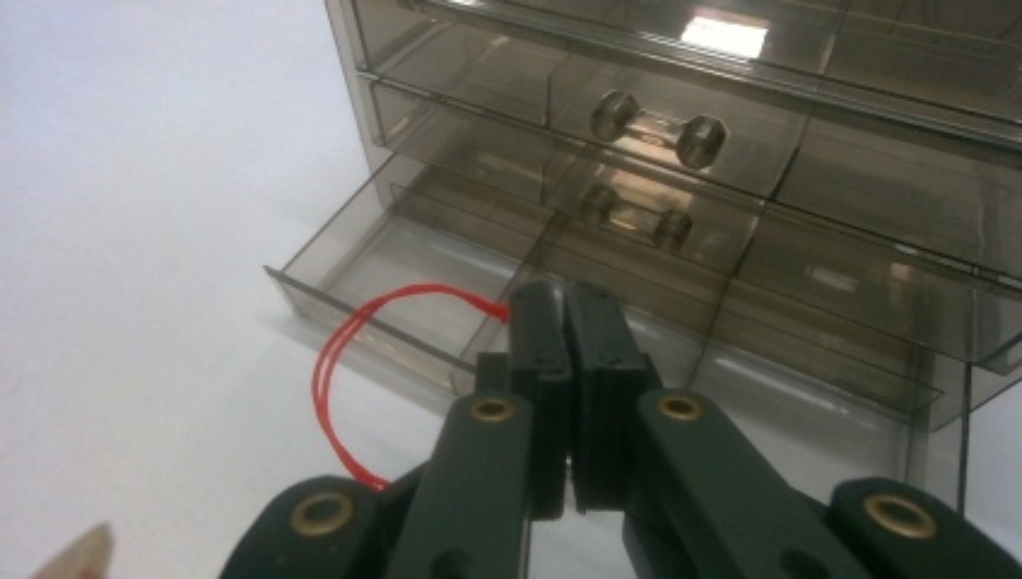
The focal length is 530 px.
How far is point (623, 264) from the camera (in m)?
0.219
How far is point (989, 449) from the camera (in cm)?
18.0
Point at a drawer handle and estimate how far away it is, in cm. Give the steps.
Position in the image: (692, 138)
Endpoints: (594, 112), (722, 148)
Size in the image = sqrt((722 - 594)^2 + (148 - 112)^2) = 133 px
True size: about 3.5 cm
Depth = focal length * true size / size in the image = 530 * 3.5 / 133 = 13.9 cm
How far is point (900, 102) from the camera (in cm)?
12.0
